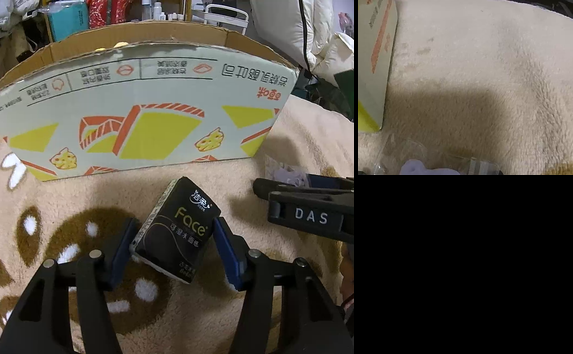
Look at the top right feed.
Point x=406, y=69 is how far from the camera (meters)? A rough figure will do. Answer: Somewhere near 0.15 meters.
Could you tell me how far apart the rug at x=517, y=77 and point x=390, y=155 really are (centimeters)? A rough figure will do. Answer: Looks like 12 centimeters.
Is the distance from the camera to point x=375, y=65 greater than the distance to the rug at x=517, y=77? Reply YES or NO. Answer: NO
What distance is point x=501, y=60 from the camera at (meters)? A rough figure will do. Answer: Estimated at 0.16 meters.
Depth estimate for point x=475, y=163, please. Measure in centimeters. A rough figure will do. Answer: I'd estimate 11 centimeters.
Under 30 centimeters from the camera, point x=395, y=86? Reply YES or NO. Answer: YES
